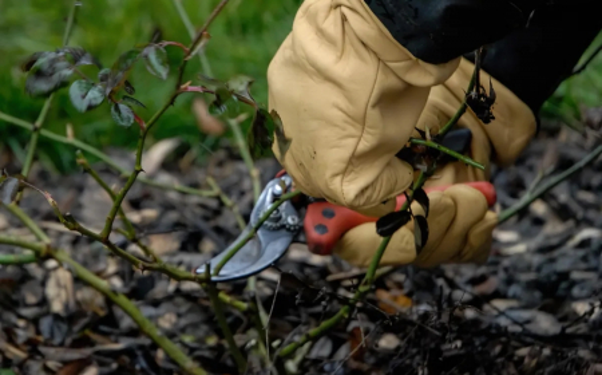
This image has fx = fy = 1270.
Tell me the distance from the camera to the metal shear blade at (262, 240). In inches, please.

34.2

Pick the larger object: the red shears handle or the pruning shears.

pruning shears

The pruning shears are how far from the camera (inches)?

34.2

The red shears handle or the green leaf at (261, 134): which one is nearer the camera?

green leaf

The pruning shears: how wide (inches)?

2.2

